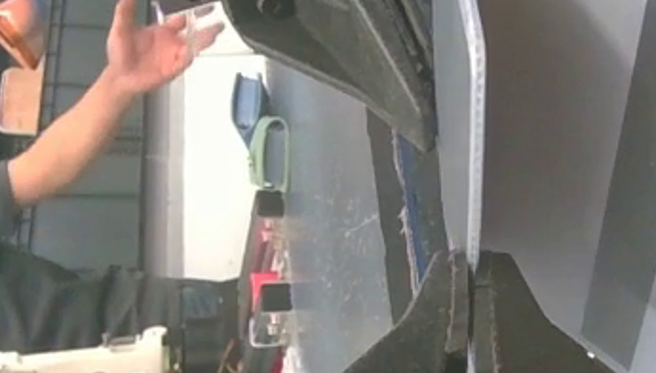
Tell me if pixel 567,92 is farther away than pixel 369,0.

no

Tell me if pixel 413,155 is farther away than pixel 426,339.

yes

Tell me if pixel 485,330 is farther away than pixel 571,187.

no

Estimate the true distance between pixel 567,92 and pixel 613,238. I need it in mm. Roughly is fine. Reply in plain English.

distance from pixel 567,92 to pixel 613,238 is roughly 27 mm

